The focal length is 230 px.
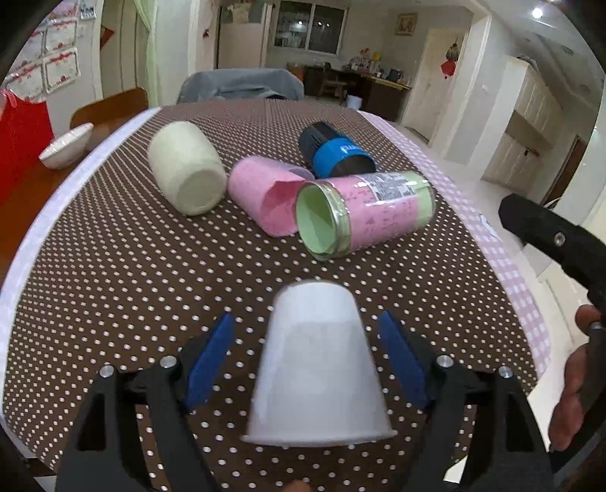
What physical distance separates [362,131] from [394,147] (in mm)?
89

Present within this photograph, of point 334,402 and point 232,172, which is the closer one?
point 334,402

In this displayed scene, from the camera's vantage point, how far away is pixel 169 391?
0.053 m

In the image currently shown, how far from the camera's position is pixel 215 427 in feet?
0.350

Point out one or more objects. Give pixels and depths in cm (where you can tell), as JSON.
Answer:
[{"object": "white bowl", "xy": [66, 146]}, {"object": "blue-and-black can", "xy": [335, 150], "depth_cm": 24.1}, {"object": "pink cup", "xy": [261, 193], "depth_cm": 18.3}, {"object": "pale green cup", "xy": [186, 167], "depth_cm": 18.0}, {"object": "pink-and-green jar", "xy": [364, 212], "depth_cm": 17.3}, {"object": "white paper cup", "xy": [318, 367], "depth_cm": 9.7}]

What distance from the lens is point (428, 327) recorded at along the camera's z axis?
177 mm

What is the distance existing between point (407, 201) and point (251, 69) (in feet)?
2.978

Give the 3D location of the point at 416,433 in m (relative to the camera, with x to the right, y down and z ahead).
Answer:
(0.080, 0.129, 0.115)

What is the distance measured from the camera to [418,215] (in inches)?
8.11

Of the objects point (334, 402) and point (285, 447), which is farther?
point (285, 447)

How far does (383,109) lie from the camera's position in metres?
3.221

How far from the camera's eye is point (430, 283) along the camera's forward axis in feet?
0.693

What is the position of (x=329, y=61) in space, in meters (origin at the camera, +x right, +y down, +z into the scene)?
(0.494, -3.912, 3.527)

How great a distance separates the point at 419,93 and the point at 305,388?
169.26 inches

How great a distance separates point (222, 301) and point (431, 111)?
4134mm

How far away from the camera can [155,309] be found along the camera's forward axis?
0.498 feet

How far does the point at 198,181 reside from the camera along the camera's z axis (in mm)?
191

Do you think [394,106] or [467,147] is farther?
[394,106]
